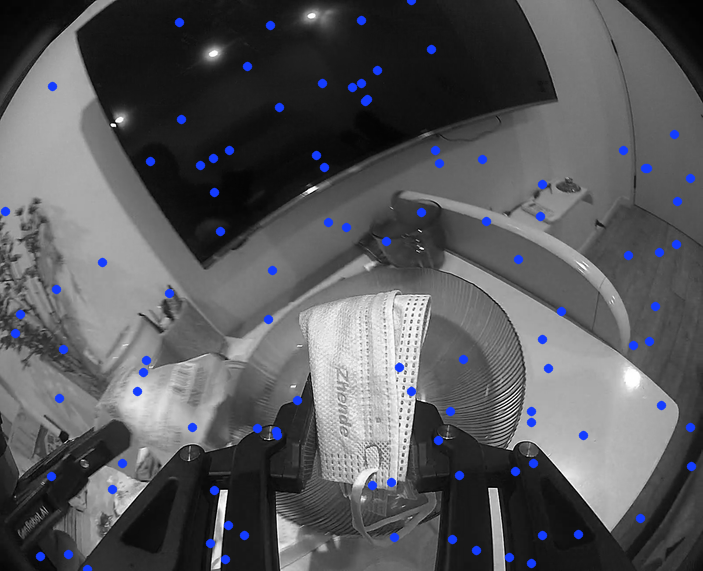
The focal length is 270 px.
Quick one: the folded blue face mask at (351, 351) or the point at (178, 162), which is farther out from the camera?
point at (178, 162)

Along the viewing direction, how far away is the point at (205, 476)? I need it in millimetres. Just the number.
61

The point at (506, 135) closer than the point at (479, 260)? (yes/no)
no

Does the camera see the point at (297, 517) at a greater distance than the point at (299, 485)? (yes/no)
yes

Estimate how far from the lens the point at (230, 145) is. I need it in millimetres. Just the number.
281

